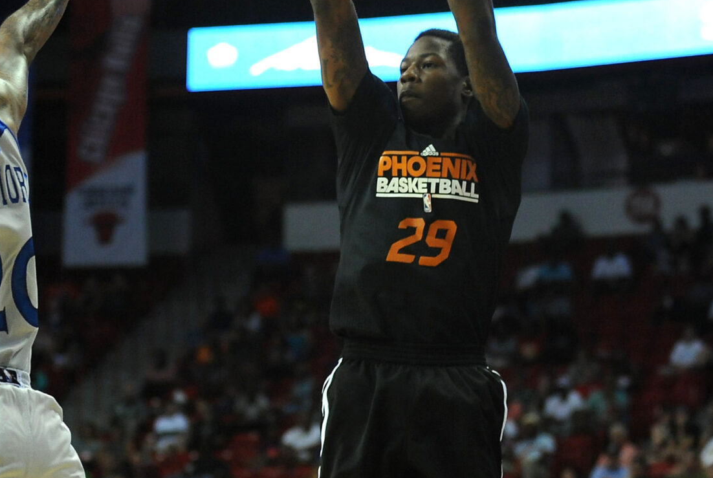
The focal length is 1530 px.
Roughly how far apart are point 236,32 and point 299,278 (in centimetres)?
466

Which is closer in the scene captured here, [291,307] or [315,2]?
[315,2]

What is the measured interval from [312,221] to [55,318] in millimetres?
4622

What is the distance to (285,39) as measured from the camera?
22569mm

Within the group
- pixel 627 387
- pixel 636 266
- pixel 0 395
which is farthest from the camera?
pixel 636 266

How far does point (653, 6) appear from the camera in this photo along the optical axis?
2105 cm

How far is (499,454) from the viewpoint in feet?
13.4

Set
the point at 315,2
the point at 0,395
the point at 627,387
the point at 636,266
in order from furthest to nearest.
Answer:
the point at 636,266 > the point at 627,387 > the point at 315,2 > the point at 0,395

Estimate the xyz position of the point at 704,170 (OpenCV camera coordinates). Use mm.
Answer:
(5605, -1110, 24733)

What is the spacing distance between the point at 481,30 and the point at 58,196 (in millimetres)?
24752

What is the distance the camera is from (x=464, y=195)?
4.21m

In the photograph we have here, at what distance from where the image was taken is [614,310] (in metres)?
22.0

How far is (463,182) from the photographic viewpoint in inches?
166

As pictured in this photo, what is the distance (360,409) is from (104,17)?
20.7 meters

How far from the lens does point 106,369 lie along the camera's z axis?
25179mm

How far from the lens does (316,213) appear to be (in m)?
26.5

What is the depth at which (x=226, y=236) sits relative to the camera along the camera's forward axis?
29.3 meters

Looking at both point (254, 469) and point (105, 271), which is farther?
point (105, 271)

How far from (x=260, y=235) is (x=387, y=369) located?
25279mm

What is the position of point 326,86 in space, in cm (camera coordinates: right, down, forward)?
(-9, -44, 436)

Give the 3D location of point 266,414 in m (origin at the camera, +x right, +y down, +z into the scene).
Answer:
(-1.22, 2.40, 21.12)

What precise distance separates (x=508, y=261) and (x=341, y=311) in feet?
67.5

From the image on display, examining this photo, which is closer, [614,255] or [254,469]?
[254,469]
